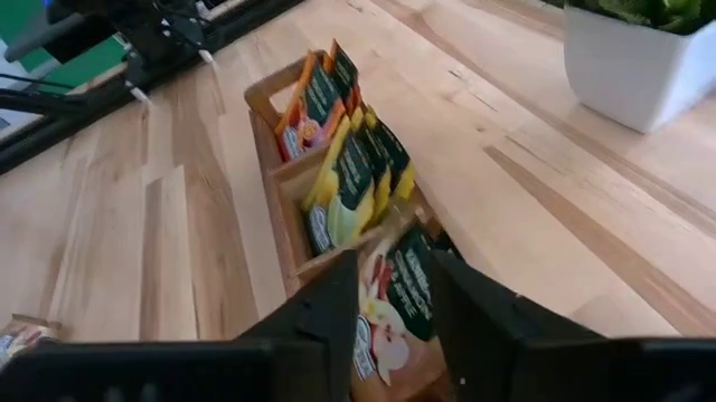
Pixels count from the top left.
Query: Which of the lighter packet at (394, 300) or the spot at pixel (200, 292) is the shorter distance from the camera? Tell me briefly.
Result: Closer: the lighter packet at (394, 300)
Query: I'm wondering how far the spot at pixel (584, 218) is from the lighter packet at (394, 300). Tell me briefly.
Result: I get 0.118 metres.
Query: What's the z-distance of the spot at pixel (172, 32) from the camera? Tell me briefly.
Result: 0.483 metres or so.
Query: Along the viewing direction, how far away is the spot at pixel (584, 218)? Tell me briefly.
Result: I'd say 0.191 metres.
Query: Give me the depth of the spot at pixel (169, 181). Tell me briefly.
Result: Estimated at 0.350 metres.
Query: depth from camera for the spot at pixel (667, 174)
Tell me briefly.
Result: That's 0.189 metres.
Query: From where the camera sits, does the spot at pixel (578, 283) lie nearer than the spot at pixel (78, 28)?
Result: Yep
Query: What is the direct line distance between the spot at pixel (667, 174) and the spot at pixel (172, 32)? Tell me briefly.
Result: 0.554 metres
